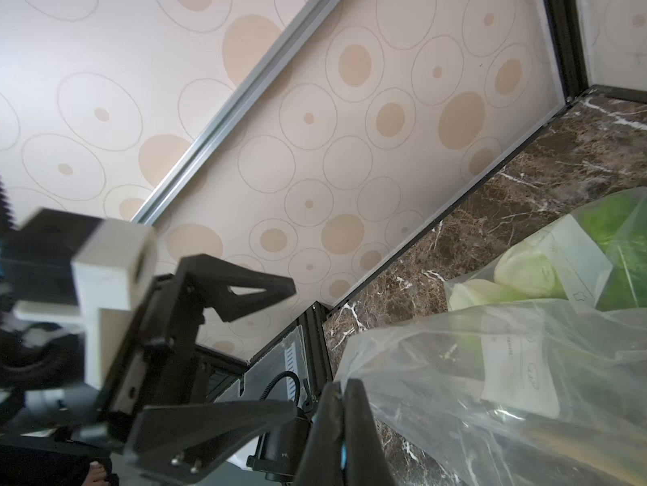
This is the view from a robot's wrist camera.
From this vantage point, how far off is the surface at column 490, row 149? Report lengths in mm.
Around 584 mm.
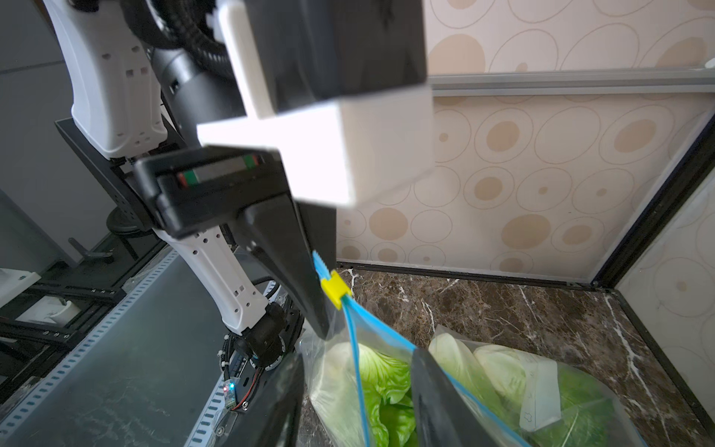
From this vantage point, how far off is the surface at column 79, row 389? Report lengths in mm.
Around 498 mm.
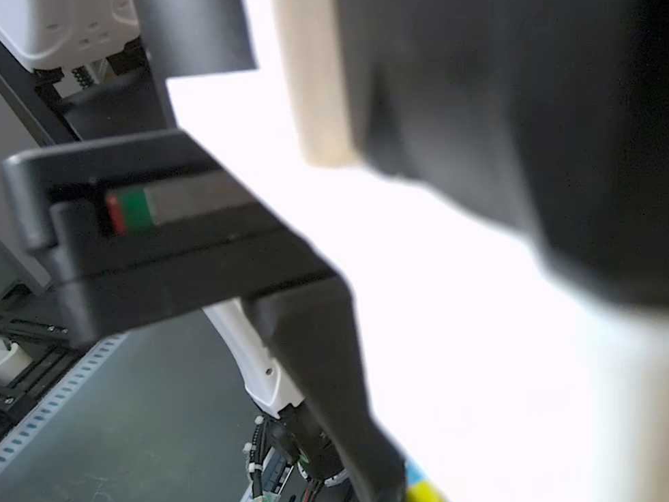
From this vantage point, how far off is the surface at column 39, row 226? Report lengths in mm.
Around 79 mm.
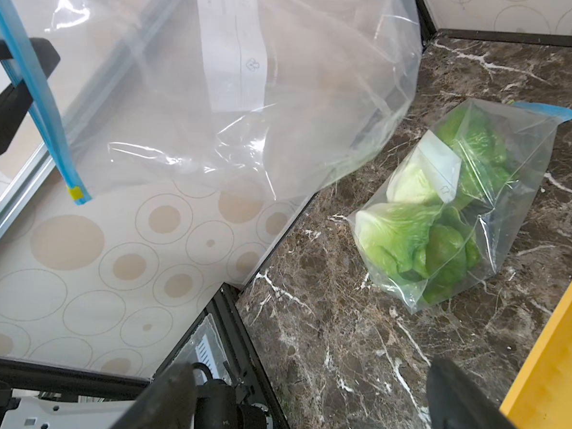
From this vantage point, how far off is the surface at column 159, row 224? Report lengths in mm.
Around 660 mm.
